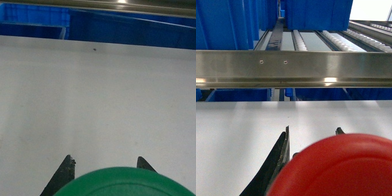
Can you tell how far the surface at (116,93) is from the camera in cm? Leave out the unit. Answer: 36.2
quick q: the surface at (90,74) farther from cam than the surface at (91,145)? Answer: Yes
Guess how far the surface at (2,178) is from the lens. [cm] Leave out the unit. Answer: 24.3
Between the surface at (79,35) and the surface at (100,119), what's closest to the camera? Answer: surface at (100,119)
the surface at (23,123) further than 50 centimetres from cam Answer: No
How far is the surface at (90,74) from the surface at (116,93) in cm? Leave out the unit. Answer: 5.7
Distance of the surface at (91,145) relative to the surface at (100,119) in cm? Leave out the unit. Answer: 4.7
